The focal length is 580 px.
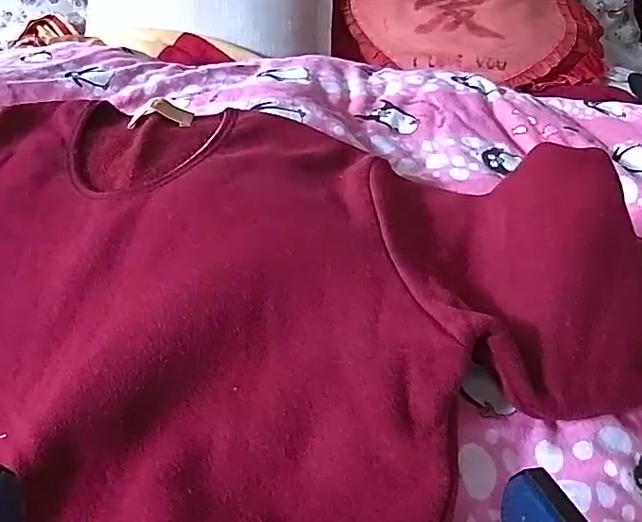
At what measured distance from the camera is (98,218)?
314mm

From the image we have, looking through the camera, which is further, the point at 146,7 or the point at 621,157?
the point at 146,7

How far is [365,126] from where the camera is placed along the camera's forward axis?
449 millimetres

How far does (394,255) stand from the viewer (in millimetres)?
276

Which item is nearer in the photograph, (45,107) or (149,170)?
(149,170)

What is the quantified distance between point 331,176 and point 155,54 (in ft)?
1.60

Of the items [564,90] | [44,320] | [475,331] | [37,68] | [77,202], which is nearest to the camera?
[475,331]

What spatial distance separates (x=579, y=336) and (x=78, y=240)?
0.868 feet

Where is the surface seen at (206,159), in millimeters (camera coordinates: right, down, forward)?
(-68, -62, 344)

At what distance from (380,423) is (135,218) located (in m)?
0.18

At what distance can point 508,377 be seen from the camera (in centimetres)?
23.3

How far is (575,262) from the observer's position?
25.7 cm

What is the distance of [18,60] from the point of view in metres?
0.53

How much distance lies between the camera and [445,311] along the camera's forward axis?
243 mm

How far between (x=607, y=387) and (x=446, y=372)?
8.1 centimetres

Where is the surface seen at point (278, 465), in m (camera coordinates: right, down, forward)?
(-0.016, 0.080, 0.218)

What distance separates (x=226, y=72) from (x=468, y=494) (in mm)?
456

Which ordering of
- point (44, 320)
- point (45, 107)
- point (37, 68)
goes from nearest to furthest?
point (44, 320), point (45, 107), point (37, 68)

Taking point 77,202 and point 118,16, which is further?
point 118,16

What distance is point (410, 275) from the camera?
0.874 ft

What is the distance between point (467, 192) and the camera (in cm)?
37.8

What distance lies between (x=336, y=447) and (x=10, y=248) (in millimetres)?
220

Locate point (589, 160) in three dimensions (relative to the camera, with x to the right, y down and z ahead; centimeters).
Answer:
(13.8, -5.2, 27.2)
